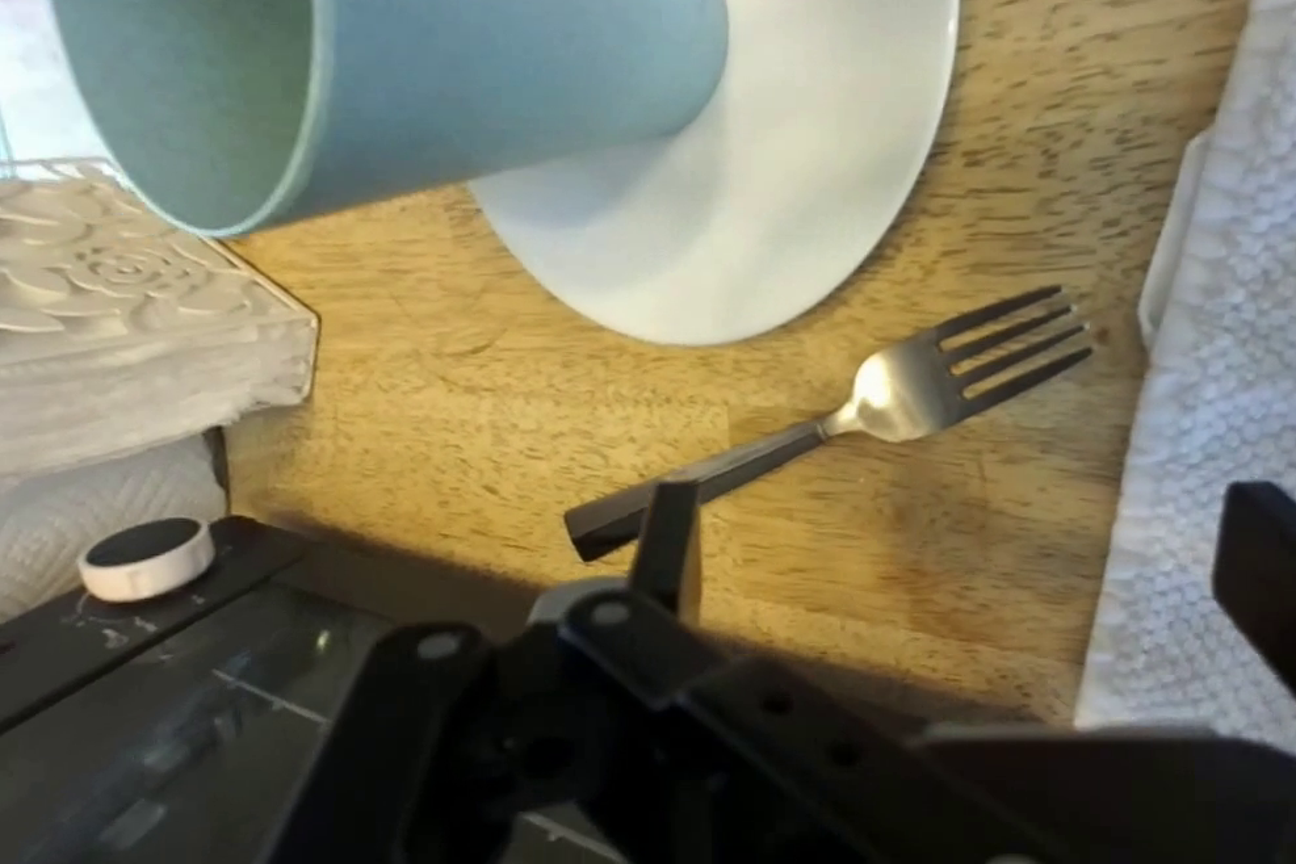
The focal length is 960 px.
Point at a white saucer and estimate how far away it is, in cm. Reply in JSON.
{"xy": [690, 235], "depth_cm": 27.9}
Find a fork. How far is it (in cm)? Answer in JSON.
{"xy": [917, 376], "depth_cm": 24.5}
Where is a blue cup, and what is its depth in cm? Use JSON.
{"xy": [328, 64], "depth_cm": 15.2}
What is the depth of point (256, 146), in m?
0.209
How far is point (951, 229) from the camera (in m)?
0.245
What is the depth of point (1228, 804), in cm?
8.7
